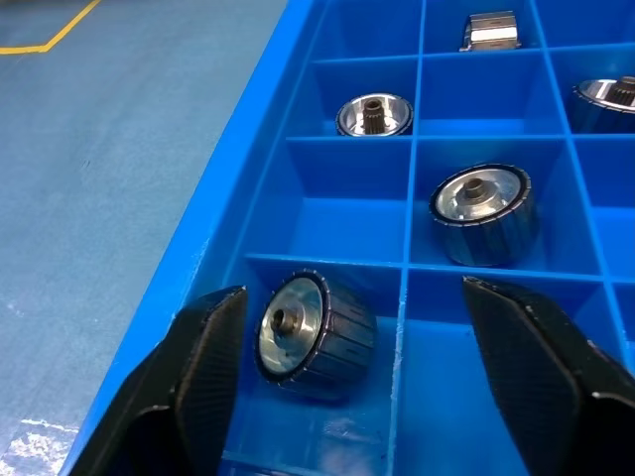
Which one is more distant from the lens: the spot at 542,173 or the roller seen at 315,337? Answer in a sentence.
Of the spot at 542,173 and the roller seen at 315,337, the one with the larger depth is the spot at 542,173.
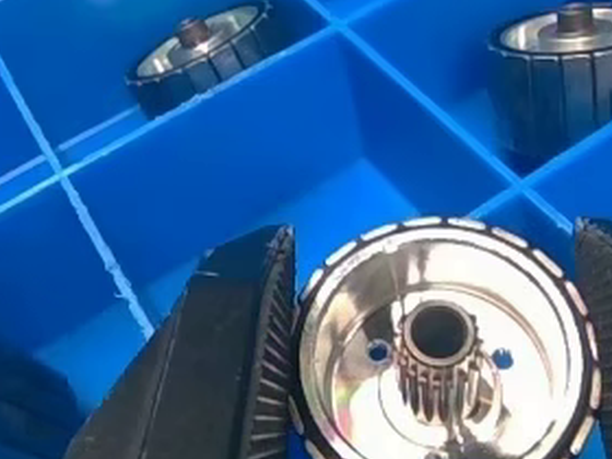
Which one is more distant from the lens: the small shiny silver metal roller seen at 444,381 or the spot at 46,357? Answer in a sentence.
Of the small shiny silver metal roller seen at 444,381 and the spot at 46,357, the one with the larger depth is the spot at 46,357.
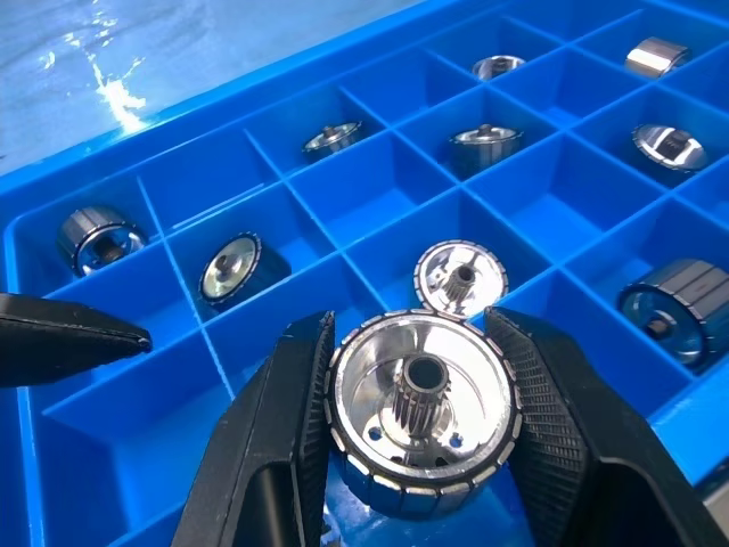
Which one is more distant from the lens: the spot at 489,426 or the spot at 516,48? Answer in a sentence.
Of the spot at 489,426 and the spot at 516,48, the one with the larger depth is the spot at 516,48.
